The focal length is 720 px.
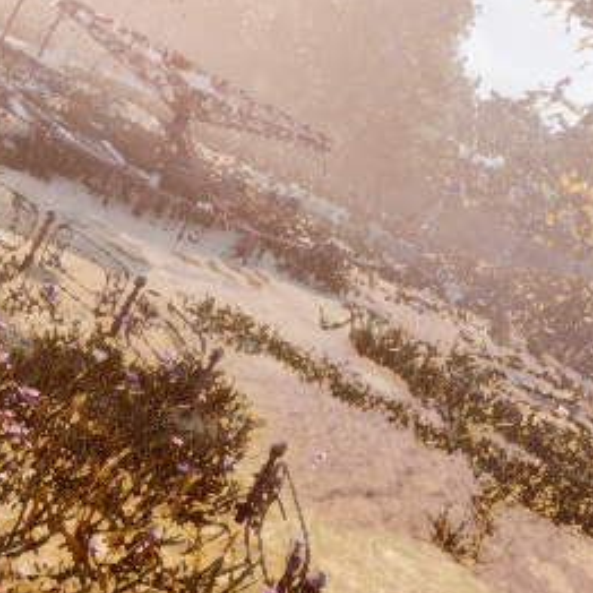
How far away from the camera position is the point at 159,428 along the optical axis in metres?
8.27

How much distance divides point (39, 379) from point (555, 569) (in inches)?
295

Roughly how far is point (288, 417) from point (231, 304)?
4.67 m

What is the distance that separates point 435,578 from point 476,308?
100 ft

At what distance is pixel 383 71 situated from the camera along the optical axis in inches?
2971

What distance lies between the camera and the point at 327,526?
28.1 feet

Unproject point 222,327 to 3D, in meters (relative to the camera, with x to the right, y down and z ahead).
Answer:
(-1.25, 0.46, 13.35)

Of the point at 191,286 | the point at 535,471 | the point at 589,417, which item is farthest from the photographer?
the point at 589,417

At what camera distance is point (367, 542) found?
8.67 m

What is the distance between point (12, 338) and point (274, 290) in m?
10.5

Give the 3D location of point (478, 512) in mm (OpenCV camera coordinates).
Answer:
(2768, 3140, 11122)

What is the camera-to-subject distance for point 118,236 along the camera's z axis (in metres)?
16.3

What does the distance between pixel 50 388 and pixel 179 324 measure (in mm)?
4670

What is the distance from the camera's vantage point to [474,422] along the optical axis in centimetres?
1594

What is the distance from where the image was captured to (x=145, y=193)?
19184 mm

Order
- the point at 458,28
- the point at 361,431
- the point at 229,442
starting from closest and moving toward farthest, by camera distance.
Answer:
the point at 229,442 → the point at 361,431 → the point at 458,28

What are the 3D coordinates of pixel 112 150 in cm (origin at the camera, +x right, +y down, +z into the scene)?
(-508, -420, 2052)

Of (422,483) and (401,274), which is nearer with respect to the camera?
(422,483)

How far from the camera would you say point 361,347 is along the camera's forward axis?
16870mm

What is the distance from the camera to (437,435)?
13742 mm

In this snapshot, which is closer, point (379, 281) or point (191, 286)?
point (191, 286)

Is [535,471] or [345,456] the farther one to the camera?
[535,471]

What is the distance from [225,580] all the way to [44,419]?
7.22ft
